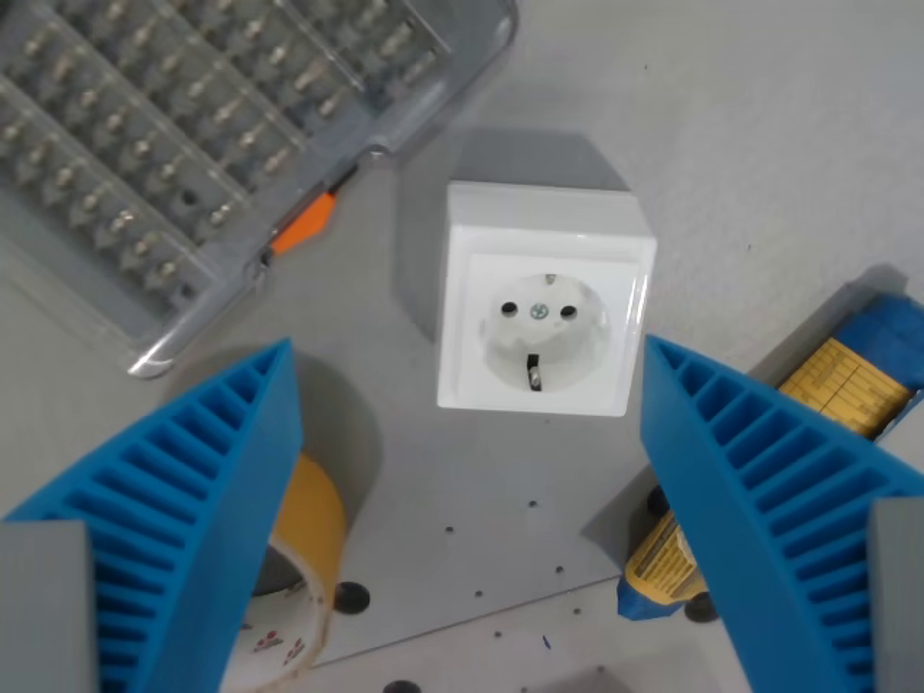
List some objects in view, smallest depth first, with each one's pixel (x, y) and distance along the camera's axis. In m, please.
clear plastic organizer case: [153, 153], 0.269 m
white power socket: [546, 289], 0.272 m
blue yellow battery: [866, 373], 0.299 m
yellow tape roll: [282, 634], 0.340 m

